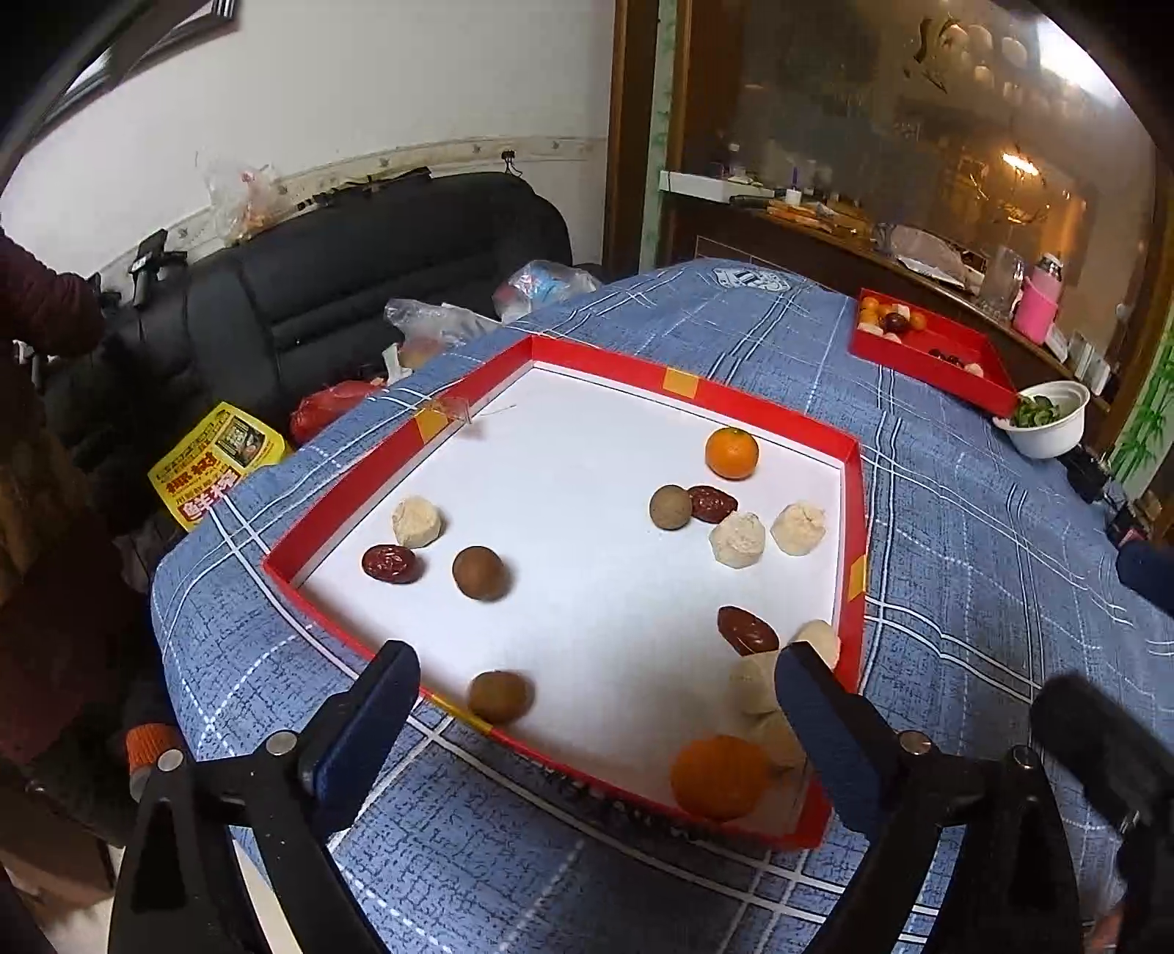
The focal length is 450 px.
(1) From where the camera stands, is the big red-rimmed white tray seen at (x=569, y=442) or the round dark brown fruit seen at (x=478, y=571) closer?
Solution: Going with the round dark brown fruit.
